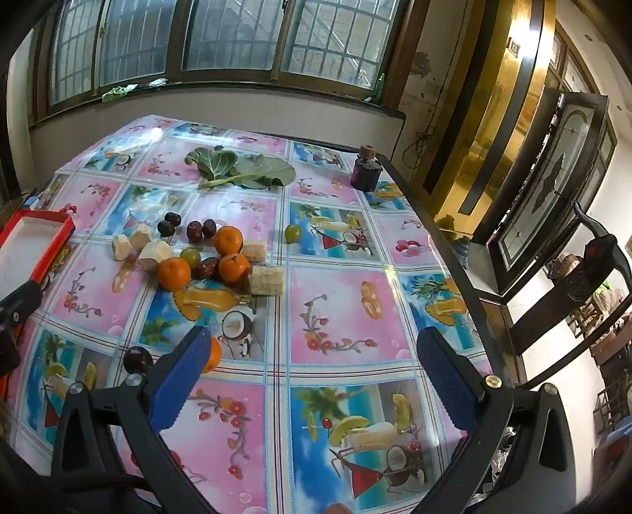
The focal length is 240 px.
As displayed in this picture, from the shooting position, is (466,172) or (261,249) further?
(466,172)

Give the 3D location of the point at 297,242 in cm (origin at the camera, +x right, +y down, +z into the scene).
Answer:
(-2.1, -2.4, 32.4)

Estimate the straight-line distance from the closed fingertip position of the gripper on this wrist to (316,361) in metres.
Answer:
0.100

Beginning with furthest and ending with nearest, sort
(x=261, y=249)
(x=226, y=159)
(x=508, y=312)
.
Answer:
(x=508, y=312) > (x=226, y=159) > (x=261, y=249)

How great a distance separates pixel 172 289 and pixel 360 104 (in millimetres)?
1335

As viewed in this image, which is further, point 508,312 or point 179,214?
point 508,312

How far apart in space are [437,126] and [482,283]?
1276 millimetres

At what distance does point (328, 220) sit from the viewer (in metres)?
0.378

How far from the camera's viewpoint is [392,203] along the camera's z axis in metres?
0.460

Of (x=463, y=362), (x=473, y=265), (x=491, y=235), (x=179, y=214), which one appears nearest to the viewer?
(x=463, y=362)

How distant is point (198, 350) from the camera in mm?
88

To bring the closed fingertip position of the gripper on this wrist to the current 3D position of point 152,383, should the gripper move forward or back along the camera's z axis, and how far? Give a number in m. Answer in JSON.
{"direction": "back", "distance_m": 0.072}

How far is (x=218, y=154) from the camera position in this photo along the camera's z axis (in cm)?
42.2

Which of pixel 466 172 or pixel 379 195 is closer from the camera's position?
pixel 379 195

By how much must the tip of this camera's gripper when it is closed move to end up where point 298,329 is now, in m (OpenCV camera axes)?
(-0.015, 0.031, 0.104)

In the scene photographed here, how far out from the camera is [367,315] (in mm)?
260

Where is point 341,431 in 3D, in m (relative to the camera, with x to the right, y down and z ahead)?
(0.024, 0.143, 0.166)

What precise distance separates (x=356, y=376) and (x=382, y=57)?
1.548 metres

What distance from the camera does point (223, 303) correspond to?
0.772 feet

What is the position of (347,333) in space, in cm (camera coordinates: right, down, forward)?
(3.5, 7.4, 24.0)

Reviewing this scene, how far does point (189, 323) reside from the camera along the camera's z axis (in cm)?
21.0

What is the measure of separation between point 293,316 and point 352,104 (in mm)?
1294

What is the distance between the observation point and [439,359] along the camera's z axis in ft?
0.266

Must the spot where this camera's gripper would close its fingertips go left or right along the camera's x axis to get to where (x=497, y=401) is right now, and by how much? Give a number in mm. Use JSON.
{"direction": "right", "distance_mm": 56}

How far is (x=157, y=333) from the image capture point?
19.2 centimetres

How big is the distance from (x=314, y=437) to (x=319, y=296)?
0.151 m

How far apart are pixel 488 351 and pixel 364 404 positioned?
18.7cm
